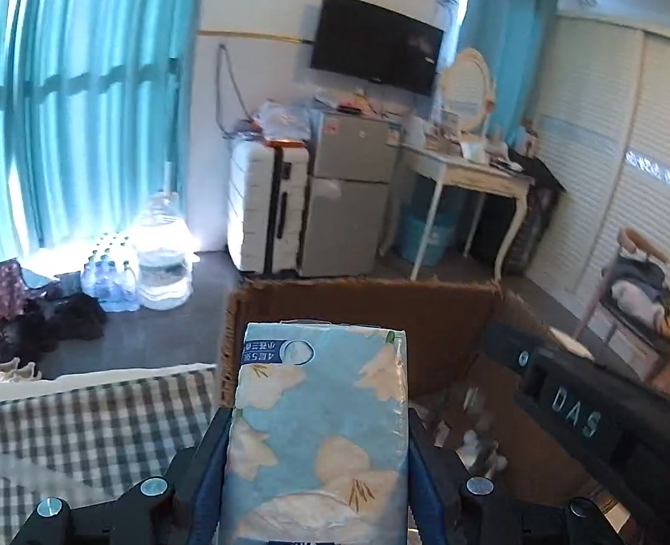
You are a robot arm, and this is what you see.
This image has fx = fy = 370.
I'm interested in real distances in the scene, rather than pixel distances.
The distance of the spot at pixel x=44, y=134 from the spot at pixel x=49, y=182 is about 0.26 m.
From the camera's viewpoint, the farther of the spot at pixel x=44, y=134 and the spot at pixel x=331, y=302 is the spot at pixel x=44, y=134.
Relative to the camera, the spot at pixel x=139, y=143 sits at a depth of 1.56 m.
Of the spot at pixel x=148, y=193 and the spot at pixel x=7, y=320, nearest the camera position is the spot at pixel x=7, y=320.
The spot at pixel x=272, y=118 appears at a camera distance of 1.46 m.
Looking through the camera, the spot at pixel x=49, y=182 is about 1.42 m away.
